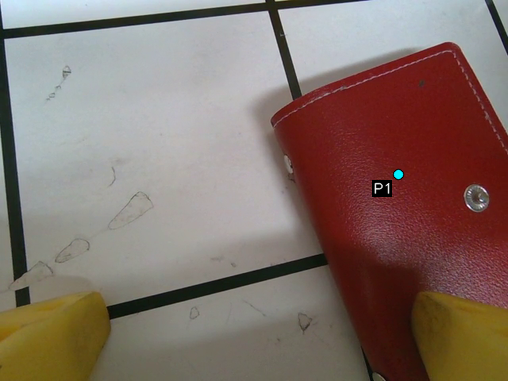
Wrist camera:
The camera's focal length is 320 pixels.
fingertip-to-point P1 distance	5.9 centimeters.
